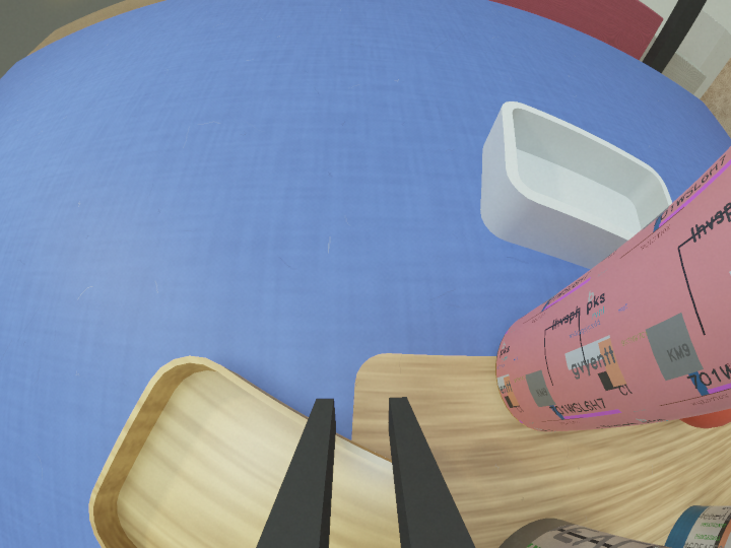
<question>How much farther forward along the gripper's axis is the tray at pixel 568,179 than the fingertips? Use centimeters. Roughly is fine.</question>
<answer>About 11 cm.</answer>
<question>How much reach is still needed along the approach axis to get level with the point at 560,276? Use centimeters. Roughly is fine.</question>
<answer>About 7 cm.</answer>
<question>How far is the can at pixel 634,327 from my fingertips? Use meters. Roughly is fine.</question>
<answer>About 0.07 m.</answer>
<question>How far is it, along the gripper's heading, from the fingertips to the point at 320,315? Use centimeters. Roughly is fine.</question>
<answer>About 5 cm.</answer>
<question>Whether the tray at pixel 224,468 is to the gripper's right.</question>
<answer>No.</answer>
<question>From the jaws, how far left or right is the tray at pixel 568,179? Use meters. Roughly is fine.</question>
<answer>0.13 m to the right.</answer>
